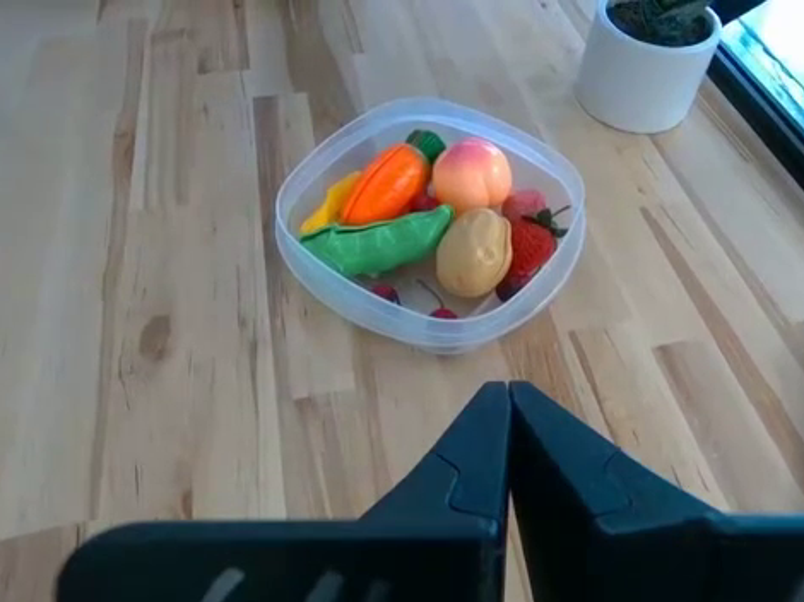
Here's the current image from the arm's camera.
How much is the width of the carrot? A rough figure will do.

About 0.04m

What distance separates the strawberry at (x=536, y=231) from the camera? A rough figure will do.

About 0.35m

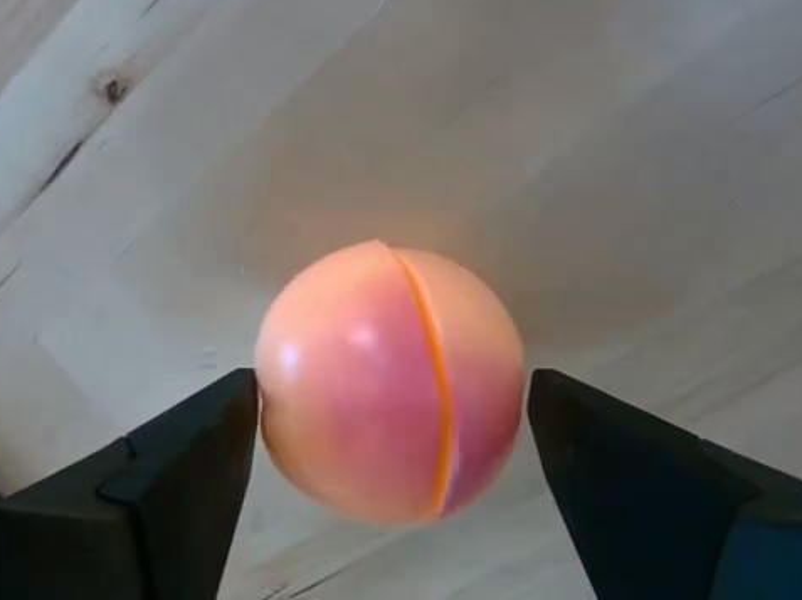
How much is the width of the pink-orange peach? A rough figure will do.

About 0.05m

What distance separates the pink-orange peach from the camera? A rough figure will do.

About 0.09m

